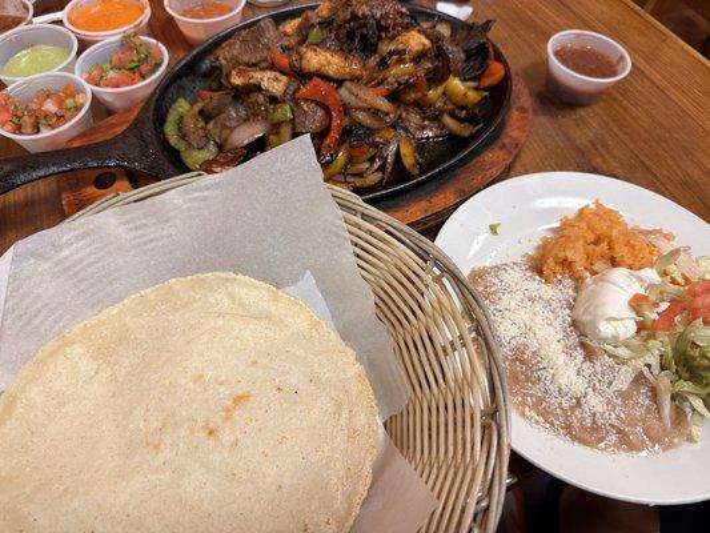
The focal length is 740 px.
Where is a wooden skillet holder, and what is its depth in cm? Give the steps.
Location: (402, 205)
Opposite edges: (59, 181), (510, 161)
Apparent size = √((510 − 59)² + (181 − 161)²) = 451 px
True size ≈ 31.2 cm
Depth = focal length × true size / apparent size = 740 × 31.2 / 451 = 51.2 cm
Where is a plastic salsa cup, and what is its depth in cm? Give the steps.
Location: (577, 80)
Opposite edges: (548, 80), (625, 51)
Apparent size = √((625 − 548)² + (80 − 51)²) = 82 px
True size ≈ 6.4 cm
Depth = focal length × true size / apparent size = 740 × 6.4 / 82 = 57.8 cm
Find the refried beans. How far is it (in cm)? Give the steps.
Location: (568, 368)
Opposite edges: (474, 269), (648, 451)
Apparent size = √((648 − 474)² + (451 − 269)²) = 252 px
True size ≈ 14.8 cm
Depth = focal length × true size / apparent size = 740 × 14.8 / 252 = 43.5 cm
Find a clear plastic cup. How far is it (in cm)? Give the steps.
Location: (120, 92)
Opposite edges: (76, 63), (156, 85)
Apparent size = √((156 − 76)² + (85 − 63)²) = 83 px
True size ≈ 6.4 cm
Depth = focal length × true size / apparent size = 740 × 6.4 / 83 = 57.1 cm
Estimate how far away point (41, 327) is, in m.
0.407
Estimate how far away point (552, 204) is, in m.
0.521
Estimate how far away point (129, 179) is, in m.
0.522
